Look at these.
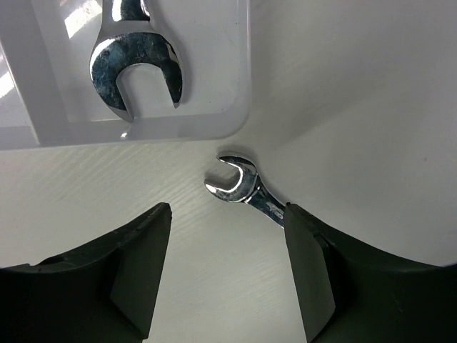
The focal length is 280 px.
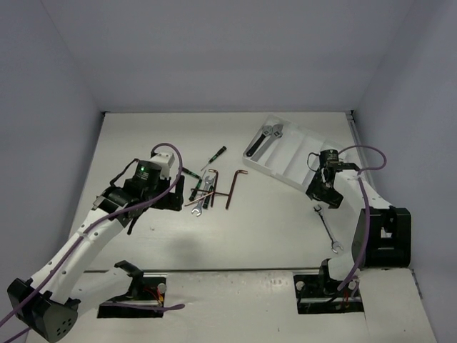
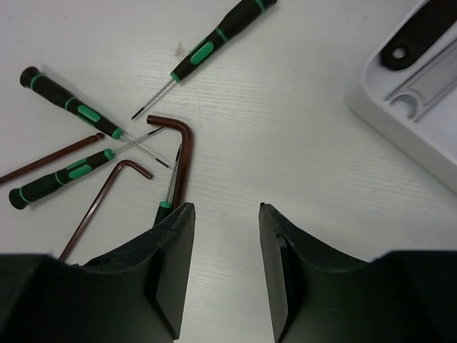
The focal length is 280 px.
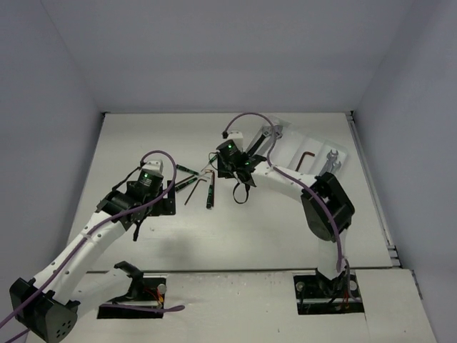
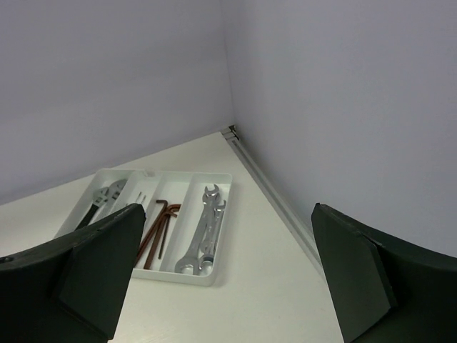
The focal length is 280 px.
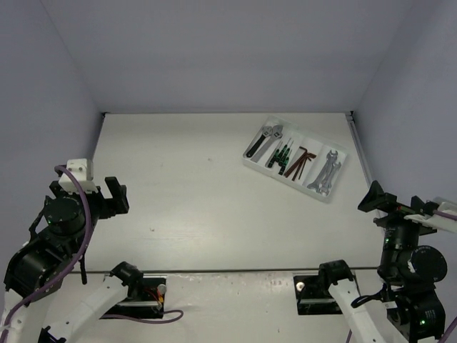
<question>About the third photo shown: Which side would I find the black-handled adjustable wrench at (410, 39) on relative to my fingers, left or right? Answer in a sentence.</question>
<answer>To reach the black-handled adjustable wrench at (410, 39), the hand has to go right.</answer>
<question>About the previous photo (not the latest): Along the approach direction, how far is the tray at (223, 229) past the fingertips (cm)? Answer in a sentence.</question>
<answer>Measured along the approach axis, the fingertips are short of the tray at (223, 229) by 20.9 centimeters.</answer>
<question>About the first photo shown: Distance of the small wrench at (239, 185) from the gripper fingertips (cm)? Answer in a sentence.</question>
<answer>Distance from the claw tips to the small wrench at (239, 185) is estimated at 3.6 centimeters.</answer>
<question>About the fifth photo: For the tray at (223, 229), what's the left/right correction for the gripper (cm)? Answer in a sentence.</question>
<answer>To line the gripper up with the tray at (223, 229), it needs to move 0.7 centimeters left.</answer>
